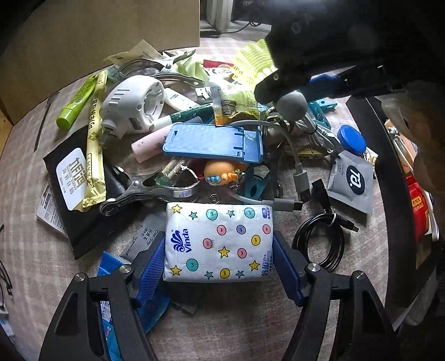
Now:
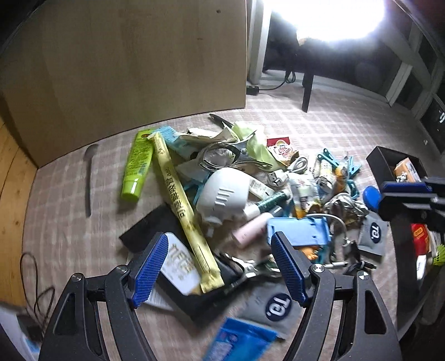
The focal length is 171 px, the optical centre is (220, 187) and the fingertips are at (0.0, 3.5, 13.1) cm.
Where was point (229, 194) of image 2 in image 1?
[124, 93]
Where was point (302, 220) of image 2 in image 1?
[222, 128]
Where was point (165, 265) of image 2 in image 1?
[64, 178]
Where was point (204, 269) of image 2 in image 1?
[87, 179]
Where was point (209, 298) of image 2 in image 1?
[93, 221]
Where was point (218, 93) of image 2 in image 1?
[168, 31]
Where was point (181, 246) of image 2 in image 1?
[82, 159]
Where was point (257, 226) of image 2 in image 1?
[160, 134]
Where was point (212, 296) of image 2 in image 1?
[96, 218]
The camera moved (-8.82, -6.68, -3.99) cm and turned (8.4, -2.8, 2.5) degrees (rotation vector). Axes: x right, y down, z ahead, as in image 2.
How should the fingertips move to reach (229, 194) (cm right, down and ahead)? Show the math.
In image 1: (124, 93)
Lens distortion: too large to triangulate
Depth ≈ 16.8 cm
Right of the camera = (x - centre x) · depth / focal length = (229 - 220) · 16.8 / 171 = 0.9 cm
Down from the camera = (y - centre y) · depth / focal length = (194 - 187) · 16.8 / 171 = 0.7 cm
From the fingertips = (right, down, depth) - fingertips = (0.9, 0.7, 16.8) - (0.0, 3.5, 13.1) = (0.9, -2.8, 3.7) cm
Would the fingertips close on that exact spot? no
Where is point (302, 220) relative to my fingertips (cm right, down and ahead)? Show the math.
In image 1: (222, 128)
Lens distortion: too large to triangulate
Depth ≈ 17.8 cm
Right of the camera ≈ 9.5 cm
Down from the camera ≈ 3.8 cm
From the fingertips = (right, down, depth) - fingertips = (9.5, 3.8, 17.8) - (0.0, 3.5, 13.1) = (9.5, 0.3, 4.7) cm
Would the fingertips close on that exact spot? no
